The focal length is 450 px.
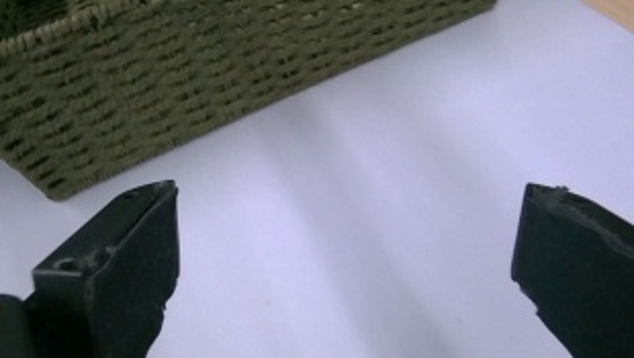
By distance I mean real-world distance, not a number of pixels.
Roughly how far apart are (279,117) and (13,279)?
206 mm

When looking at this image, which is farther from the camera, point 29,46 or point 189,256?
point 189,256

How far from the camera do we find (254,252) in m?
0.271

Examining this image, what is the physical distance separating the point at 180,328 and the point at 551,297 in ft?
0.702

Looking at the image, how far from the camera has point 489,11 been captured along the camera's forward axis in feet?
1.214

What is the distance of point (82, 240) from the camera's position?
6.9 cm

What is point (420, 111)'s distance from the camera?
12.56 inches

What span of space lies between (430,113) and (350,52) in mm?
75

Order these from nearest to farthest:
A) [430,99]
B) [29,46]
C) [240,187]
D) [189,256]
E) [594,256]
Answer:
[594,256] → [29,46] → [189,256] → [240,187] → [430,99]

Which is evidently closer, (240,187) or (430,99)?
(240,187)

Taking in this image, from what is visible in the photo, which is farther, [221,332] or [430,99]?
[430,99]

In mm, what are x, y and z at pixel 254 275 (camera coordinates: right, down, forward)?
(-37, 57, 263)

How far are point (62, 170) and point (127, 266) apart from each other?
0.851 feet

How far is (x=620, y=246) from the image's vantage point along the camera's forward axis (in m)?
0.070

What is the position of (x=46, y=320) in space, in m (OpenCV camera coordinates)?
(-0.039, 0.020, 0.062)

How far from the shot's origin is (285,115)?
0.328 metres

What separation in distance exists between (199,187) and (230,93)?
0.224 ft

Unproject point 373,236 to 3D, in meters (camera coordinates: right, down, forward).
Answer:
(0.034, 0.034, 0.270)

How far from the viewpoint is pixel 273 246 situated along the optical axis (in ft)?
0.892

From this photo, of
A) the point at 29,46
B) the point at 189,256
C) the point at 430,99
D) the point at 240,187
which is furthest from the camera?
the point at 430,99

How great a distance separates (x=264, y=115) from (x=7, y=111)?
0.162m

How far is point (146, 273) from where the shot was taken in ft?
0.254

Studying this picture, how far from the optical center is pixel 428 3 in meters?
0.333
